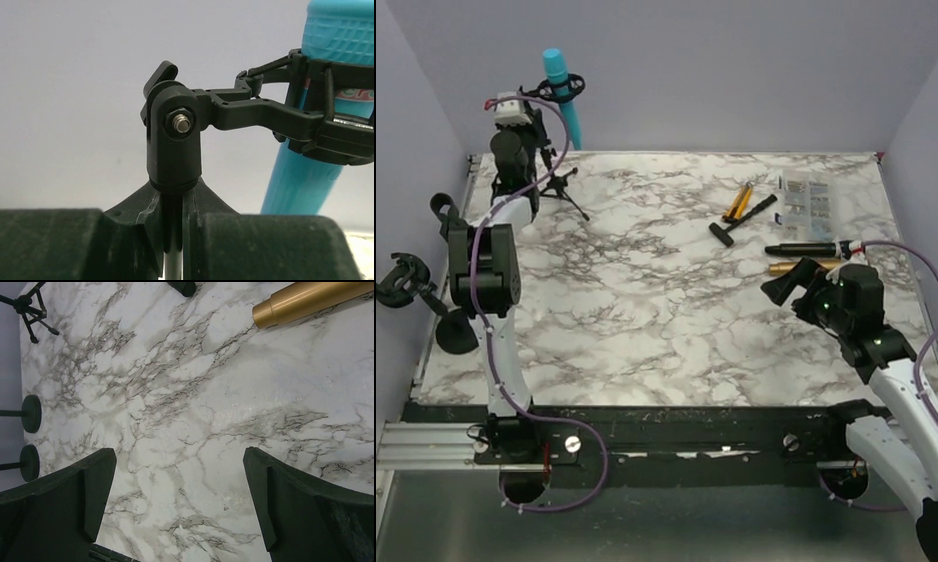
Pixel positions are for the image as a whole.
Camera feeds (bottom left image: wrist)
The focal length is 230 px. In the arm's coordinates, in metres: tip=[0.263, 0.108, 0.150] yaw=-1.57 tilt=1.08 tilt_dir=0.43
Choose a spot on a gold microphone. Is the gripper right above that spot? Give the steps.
Gold microphone: at (309, 302)
Spot straight below the gripper: (258, 445)
Error right in the image ≈ 0.063 m
Error up in the image ≈ 0.128 m
Image right, in the arm's axes = (cos(yaw), sin(yaw)) = (cos(-1.57), sin(-1.57)) = (0.001, -1.000)
Image up, in the arm's axes = (-sin(yaw), cos(yaw)) = (1.000, 0.001)
Move = error right · image right + error up · image up = 0.063 · (0.001, -1.000) + 0.128 · (1.000, 0.001) = (0.128, -0.063) m
New position = tip + move = (0.263, 0.108) + (0.128, -0.063) = (0.391, 0.045) m
Length of the move = √(0.128² + (-0.063)²) = 0.143 m
Lined up (within 0.02 m)? 0.143 ≥ 0.02, so no
